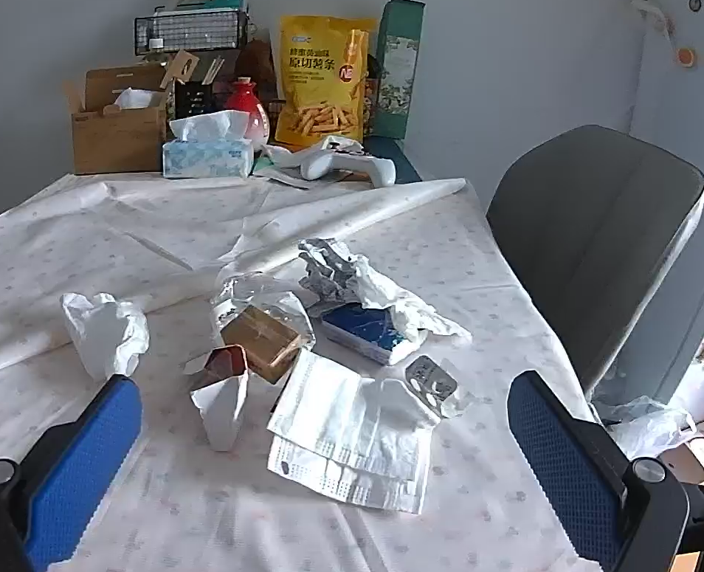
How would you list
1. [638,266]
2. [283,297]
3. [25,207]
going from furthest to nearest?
[638,266]
[25,207]
[283,297]

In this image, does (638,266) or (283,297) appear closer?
(283,297)

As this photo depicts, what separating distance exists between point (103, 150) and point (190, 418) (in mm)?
577

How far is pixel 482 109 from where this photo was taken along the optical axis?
1124 millimetres

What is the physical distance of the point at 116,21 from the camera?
0.932 meters

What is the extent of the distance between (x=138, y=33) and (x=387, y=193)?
733 millimetres

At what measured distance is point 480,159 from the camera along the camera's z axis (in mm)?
1193

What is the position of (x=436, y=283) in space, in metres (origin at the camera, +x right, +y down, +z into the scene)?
(0.089, -0.002, 0.472)

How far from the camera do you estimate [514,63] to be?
41.79 inches

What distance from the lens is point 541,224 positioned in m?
0.839

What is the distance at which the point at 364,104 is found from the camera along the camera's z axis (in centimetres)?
97.9

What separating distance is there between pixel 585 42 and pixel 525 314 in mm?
1042

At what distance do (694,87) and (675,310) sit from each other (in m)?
0.590

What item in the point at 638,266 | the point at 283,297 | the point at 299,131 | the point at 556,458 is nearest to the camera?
the point at 556,458

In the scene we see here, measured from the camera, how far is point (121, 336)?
0.286 metres

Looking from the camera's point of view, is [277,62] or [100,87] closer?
[100,87]

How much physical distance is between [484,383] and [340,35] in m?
0.772

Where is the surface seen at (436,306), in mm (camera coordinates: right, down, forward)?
(81, 20, 431)

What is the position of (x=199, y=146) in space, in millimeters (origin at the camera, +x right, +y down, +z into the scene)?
(-236, -215, 652)

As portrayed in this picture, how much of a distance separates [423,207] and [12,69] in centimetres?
124.9

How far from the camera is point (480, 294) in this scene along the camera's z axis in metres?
0.462

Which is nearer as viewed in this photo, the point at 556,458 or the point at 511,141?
the point at 556,458

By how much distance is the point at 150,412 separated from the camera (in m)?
0.277
